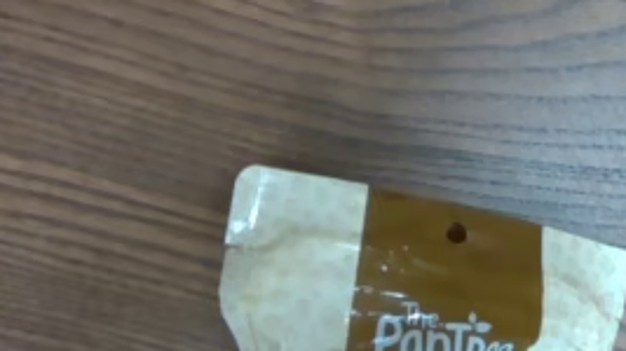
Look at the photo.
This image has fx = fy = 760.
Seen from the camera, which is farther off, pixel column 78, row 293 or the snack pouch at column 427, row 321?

pixel column 78, row 293

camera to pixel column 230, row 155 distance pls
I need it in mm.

311 millimetres

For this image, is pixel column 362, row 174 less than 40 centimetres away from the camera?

yep

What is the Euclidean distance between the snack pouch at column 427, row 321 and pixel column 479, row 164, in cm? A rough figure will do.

8 centimetres

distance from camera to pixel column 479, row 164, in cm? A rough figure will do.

29 centimetres

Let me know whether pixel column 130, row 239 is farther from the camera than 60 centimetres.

nope

